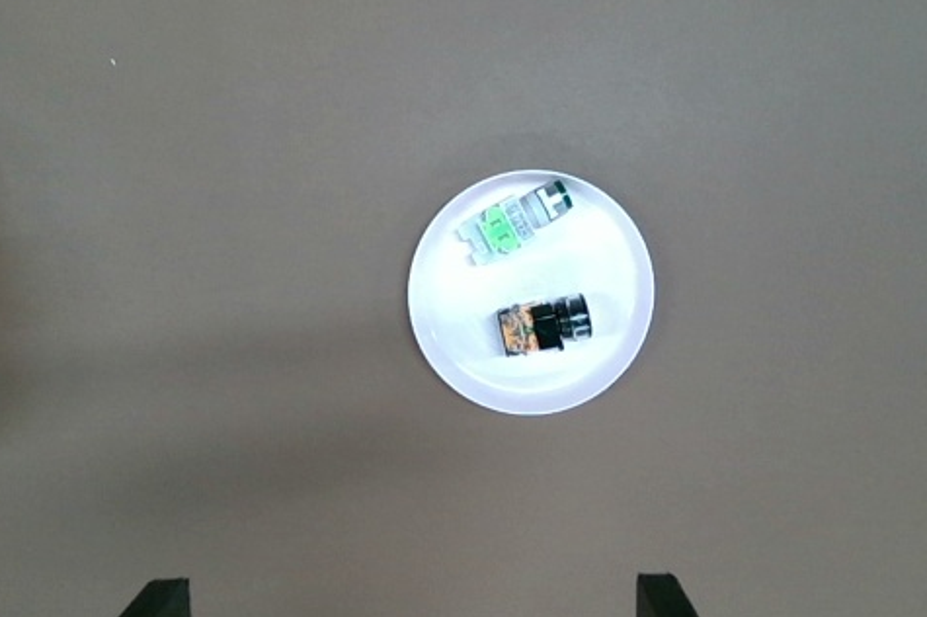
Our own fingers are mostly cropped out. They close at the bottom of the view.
Measured sideways from the fingers, the position of the plate at x=615, y=352 is 13.2 cm to the right.
Counting only the direction the gripper points, the switch at x=539, y=325 is ahead of the jaw tips by 39.6 cm.
You point straight at the switch at x=539, y=325 after moving 7.1 cm to the right and 0.7 cm up.
The camera is separated from the plate at x=615, y=352 by 58.2 cm.
